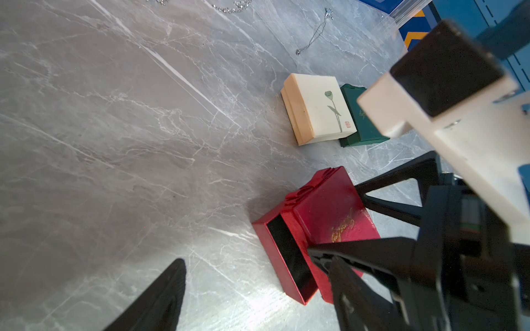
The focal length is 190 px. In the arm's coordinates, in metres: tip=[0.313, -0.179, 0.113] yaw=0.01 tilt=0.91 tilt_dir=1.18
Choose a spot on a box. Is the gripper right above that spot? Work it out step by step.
Box: pixel (286, 258)
Going straight down, the gripper lands at: (213, 251)
Error right in the picture ~ 0.071 m
Error up in the picture ~ -0.007 m
Picture right, in the arm's axes = (cos(yaw), sin(yaw)) = (cos(0.01), sin(0.01)) = (1.000, 0.010)
Picture up, in the arm's axes = (-sin(yaw), cos(yaw)) = (-0.010, 1.000)
Move = error right * picture right + error up * picture up = 0.071 * (1.000, 0.010) + (-0.007) * (-0.010, 1.000) = (0.071, -0.006) m
Goal = tip + move = (0.313, -0.179) + (0.071, -0.006) = (0.384, -0.185) m
Distance to move = sqrt(0.071**2 + (-0.006)**2) = 0.071 m
Lined up (within 0.02 m)? 0.071 >= 0.02, so no
